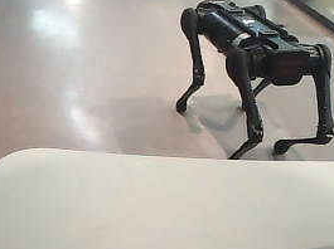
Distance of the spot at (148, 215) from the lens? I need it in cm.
Approximately 50.8 cm

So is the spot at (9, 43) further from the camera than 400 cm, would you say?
No

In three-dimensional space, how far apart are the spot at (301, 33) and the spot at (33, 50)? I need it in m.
Approximately 1.527 m

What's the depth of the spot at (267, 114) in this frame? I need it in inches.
Approximately 94.5 in

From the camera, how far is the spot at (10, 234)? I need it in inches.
Approximately 18.3 in

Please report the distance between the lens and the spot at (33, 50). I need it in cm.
Approximately 296.1 cm

